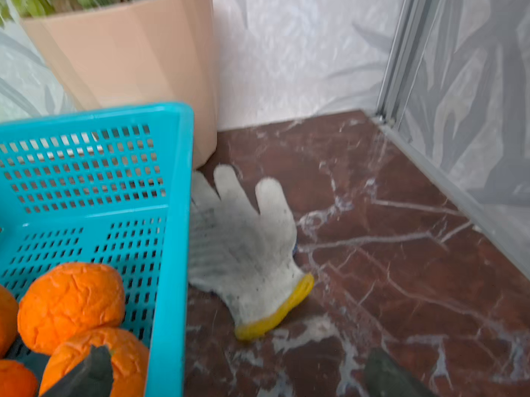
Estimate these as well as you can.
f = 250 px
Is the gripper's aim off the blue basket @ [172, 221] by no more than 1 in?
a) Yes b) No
b)

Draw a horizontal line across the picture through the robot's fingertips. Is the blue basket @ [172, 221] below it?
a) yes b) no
b)

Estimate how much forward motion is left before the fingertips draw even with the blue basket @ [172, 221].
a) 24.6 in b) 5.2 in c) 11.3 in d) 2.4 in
d)

